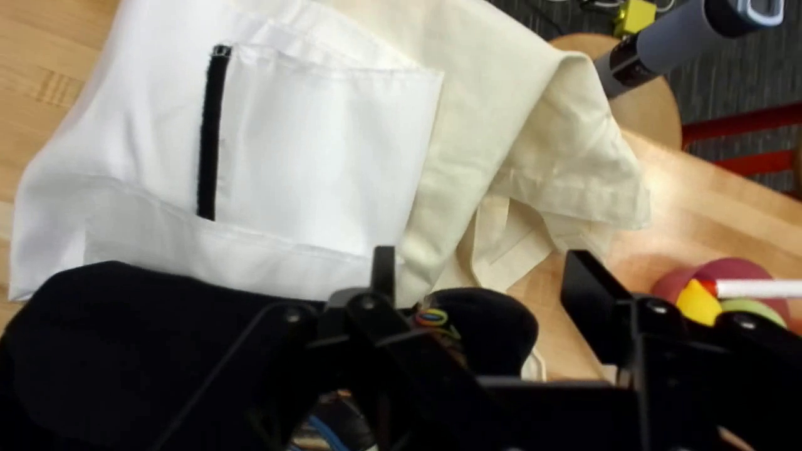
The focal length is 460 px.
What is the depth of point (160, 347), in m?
0.239
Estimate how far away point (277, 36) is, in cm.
33.1
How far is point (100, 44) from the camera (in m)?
0.348
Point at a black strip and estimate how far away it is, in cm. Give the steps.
Location: (221, 55)
Edge pixels: (203, 217), (220, 45)
Apparent size = √((220 − 203)² + (217 − 45)²) = 173 px
Real size ≈ 9.2 cm
Depth = focal length × real size / apparent size = 460 × 9.2 / 173 = 24.5 cm
